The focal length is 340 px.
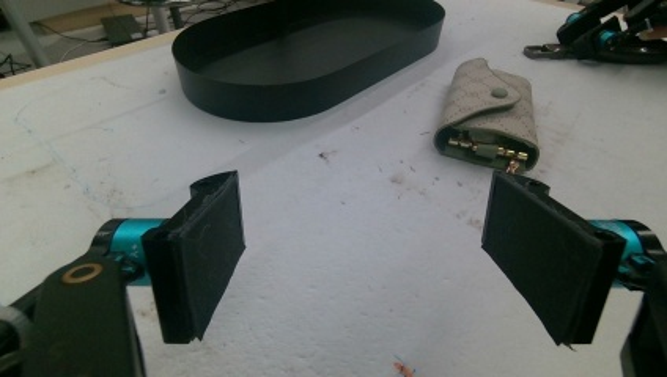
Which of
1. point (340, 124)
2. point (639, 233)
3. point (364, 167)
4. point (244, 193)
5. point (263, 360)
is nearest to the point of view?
point (639, 233)

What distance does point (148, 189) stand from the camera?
0.654 feet

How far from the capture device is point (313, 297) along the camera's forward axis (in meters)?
0.153

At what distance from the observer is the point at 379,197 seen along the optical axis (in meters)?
0.201

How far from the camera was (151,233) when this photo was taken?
0.070 meters

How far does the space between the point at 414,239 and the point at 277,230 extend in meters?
0.072

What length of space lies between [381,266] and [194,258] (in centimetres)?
11.0

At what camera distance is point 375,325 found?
5.71 inches

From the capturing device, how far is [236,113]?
0.249 metres

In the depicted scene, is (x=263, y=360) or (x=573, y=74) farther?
(x=573, y=74)

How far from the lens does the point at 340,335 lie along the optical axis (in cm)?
14.2

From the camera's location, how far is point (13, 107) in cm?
25.8

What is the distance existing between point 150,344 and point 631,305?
0.692 feet

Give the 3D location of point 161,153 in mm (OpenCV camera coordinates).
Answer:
(-113, -23, 224)

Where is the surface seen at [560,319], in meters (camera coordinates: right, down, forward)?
(0.049, 0.028, 0.073)

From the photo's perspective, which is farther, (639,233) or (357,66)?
(357,66)

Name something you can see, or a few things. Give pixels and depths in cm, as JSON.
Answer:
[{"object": "quilted key pouch", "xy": [490, 113], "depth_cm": 22.2}]

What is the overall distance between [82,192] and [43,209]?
0.020 m
